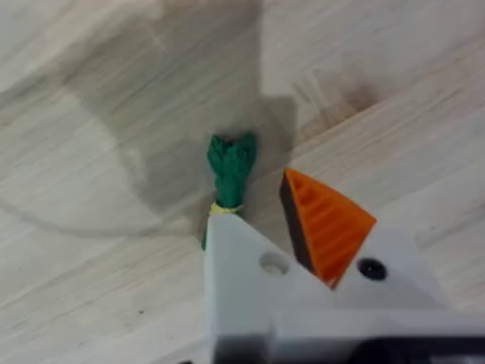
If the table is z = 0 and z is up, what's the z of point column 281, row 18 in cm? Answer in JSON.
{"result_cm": 0.0}
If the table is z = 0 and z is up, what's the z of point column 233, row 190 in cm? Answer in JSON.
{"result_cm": 2.9}
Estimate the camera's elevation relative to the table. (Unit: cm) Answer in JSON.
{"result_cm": 25.8}
